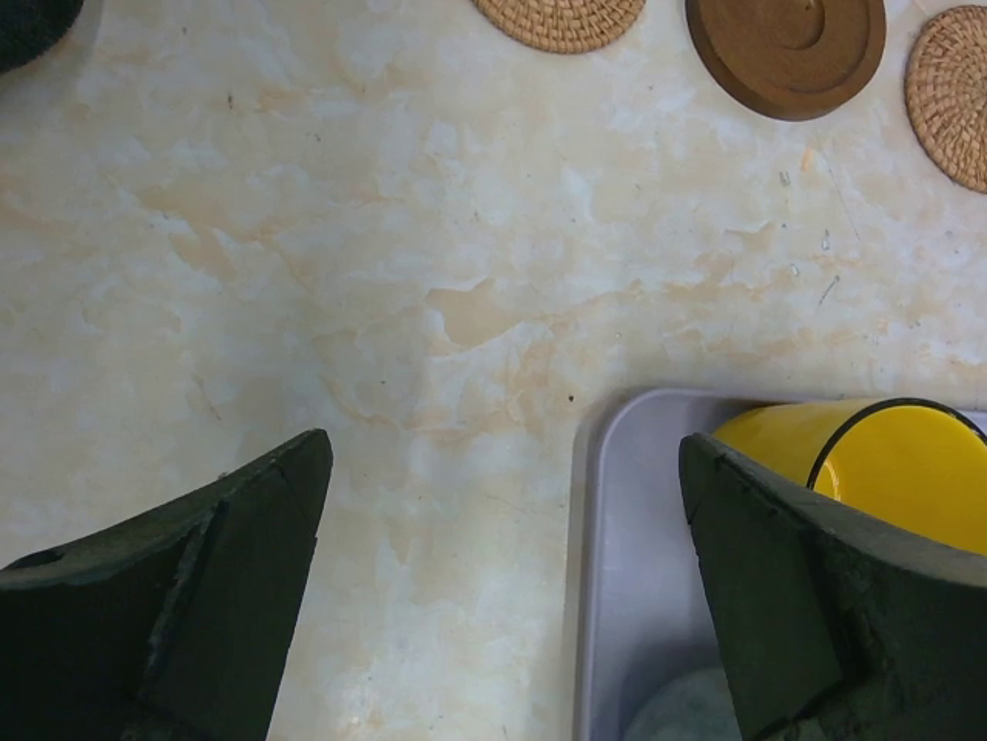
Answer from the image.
The distance from the fingertips to the tan coaster at [947, 65] is 35.4 cm.
To grasp the yellow cup, the jaws have to slide right.
I need to move sideways to line up with the brown coaster at [793, 57], and the move is 14.5 cm to the right.
The gripper's remaining advance to be level with the yellow cup is 5.0 cm.
The fingertips would draw level with the brown coaster at [793, 57] after a forward move of 23.6 cm.
